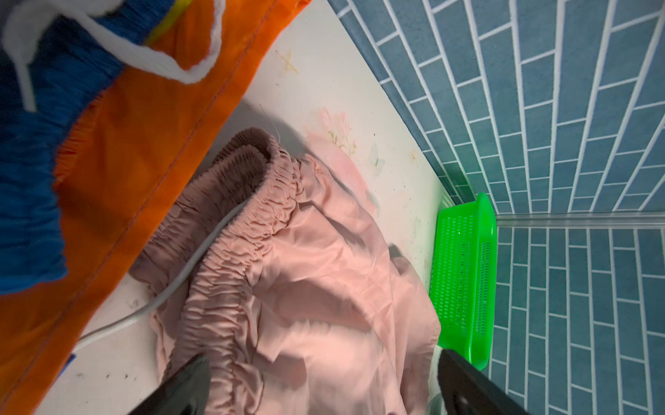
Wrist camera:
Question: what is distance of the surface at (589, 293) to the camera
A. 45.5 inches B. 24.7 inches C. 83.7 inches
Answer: B

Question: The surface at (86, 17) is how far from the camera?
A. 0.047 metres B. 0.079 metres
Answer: B

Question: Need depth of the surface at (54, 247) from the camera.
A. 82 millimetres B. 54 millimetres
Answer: A

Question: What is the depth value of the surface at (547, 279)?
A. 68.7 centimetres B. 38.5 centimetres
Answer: A

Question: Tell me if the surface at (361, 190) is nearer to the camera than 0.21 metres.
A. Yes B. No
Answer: B

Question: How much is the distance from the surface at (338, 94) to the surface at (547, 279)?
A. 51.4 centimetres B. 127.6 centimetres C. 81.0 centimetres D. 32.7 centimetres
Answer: C

